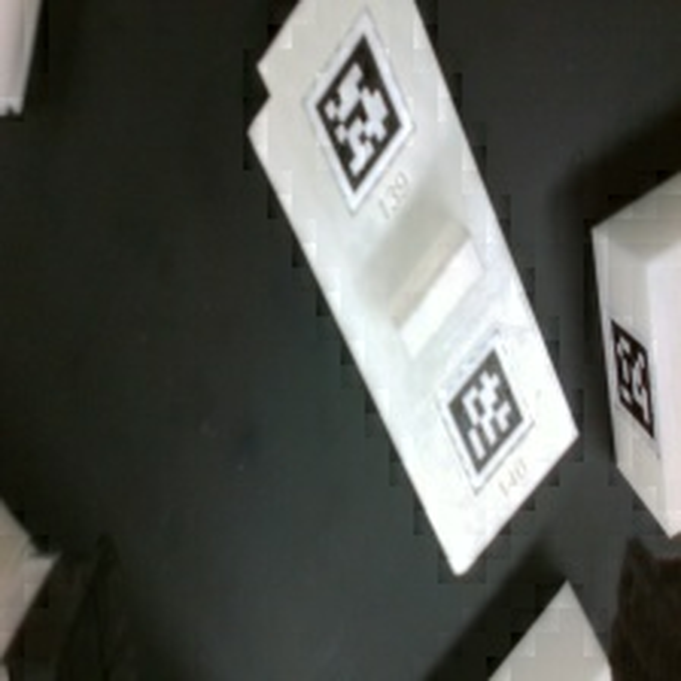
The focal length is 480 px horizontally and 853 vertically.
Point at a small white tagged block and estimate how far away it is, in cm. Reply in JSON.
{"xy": [360, 141], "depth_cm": 15.3}
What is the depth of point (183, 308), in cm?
17.1
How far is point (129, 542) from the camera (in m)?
0.185
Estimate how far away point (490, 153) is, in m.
0.169
